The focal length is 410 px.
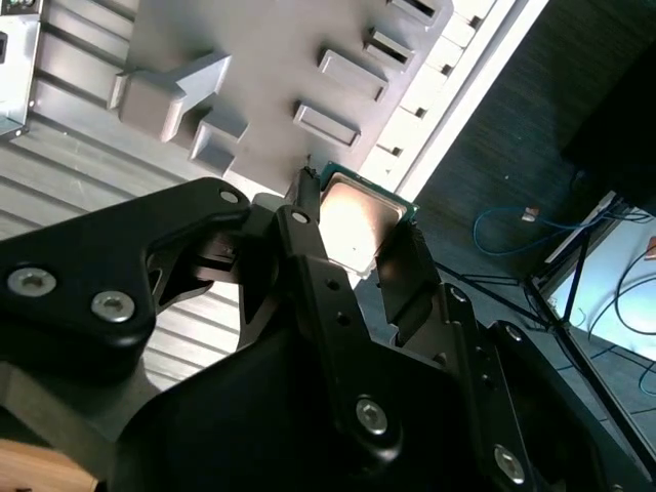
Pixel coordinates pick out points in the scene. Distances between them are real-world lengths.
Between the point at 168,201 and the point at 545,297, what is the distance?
57.77 inches

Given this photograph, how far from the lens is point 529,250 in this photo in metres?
1.410

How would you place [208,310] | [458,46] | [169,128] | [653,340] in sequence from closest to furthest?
[169,128]
[458,46]
[208,310]
[653,340]

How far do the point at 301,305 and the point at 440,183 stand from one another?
4.190ft

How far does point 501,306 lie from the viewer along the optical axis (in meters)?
1.527

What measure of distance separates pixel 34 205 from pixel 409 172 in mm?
377

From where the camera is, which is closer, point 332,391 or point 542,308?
point 332,391

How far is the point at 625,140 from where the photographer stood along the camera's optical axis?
1.036 metres

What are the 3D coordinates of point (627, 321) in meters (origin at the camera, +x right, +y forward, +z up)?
(1.038, 1.383, -0.267)

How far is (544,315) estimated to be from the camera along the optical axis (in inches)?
46.92

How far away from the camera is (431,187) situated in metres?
1.293

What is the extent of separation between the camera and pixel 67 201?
1.323 feet

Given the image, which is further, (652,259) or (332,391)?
(652,259)

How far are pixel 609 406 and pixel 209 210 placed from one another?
1169 millimetres

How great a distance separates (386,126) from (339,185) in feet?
0.781

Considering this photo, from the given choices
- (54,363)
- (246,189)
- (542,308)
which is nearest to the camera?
(54,363)

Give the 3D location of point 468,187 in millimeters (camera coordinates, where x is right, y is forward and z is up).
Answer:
(454, 1293, 182)

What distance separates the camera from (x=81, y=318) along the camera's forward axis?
0.199ft

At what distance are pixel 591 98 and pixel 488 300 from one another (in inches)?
29.25

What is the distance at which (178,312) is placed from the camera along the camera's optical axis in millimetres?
476

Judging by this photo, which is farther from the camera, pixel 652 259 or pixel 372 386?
pixel 652 259

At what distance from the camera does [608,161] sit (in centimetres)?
106.7

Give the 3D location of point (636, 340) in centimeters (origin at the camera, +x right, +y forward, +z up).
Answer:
(110.5, 143.4, -34.6)
